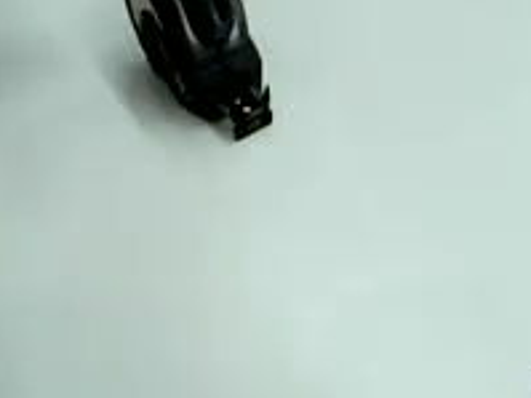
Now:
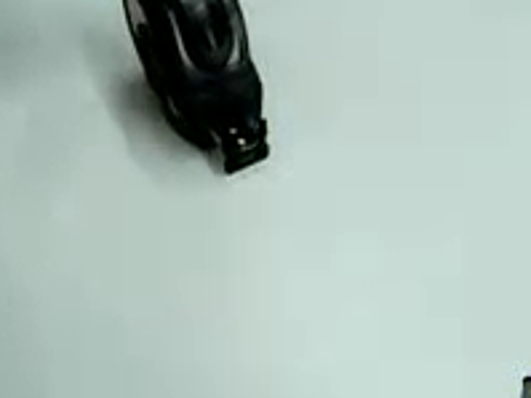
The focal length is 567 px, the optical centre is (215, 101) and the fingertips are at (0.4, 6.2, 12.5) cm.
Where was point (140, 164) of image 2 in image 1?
[148, 140]
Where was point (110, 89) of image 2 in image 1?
[116, 74]
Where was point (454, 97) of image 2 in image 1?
[437, 59]
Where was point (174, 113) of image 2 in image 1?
[181, 90]
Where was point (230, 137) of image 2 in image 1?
[236, 107]
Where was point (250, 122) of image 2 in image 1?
[254, 92]
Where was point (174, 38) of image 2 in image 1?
[180, 19]
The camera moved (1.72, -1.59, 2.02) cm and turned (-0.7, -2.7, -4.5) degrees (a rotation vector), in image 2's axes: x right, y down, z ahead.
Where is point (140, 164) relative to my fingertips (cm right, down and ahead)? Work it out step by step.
Match in image 1: (148, 140)
Lens distortion: small
Corrected for the turn = (148, 140) rotated by (0.7, 2.7, 4.5) degrees = (172, 129)
Parallax in y = 129 - 164 = -35 px
Pixels from centre = 129 - 101 = 28 px
Depth = (focal length * move down - pixels from centre * move ahead) / parallax = (567 * (-1.59) - 28 * 2.02) / (-35) = (-901.53 - 56.56) / (-35) = -958.09 / (-35) = 27.4 cm
Right of the camera = (x - centre x) * depth / focal length = (140 - 215) * 27.4 / 567 = -3.6 cm
Down from the camera = (y - centre y) * depth / focal length = (164 - 101) * 27.4 / 567 = 3.0 cm
From the fingertips = (right, down, depth) - fingertips = (-3.6, 3.0, 27.4) - (0.4, 6.2, 12.5) = (-4.0, -3.2, 14.9) cm
Between the fingers? no
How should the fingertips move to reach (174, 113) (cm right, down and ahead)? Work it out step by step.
Match in image 1: (181, 90)
Lens distortion: small
Corrected for the turn = (181, 90) rotated by (0.7, 2.7, 4.5) degrees = (209, 82)
Parallax in x = 209 - 174 = 35 px
Pixels from centre = 209 - 215 = -6 px
Depth = (focal length * move right - pixels from centre * move ahead) / parallax = (567 * 1.72 - (-6) * 2.02) / 35 = (975.24 - (-12.12)) / 35 = 987.36 / 35 = 28.2 cm
Right of the camera = (x - centre x) * depth / focal length = (174 - 215) * 28.2 / 567 = -2.0 cm
Down from the camera = (y - centre y) * depth / focal length = (113 - 101) * 28.2 / 567 = 0.6 cm
From the fingertips = (right, down, depth) - fingertips = (-2.0, 0.6, 28.2) - (0.4, 6.2, 12.5) = (-2.4, -5.6, 15.7) cm
Between the fingers? no
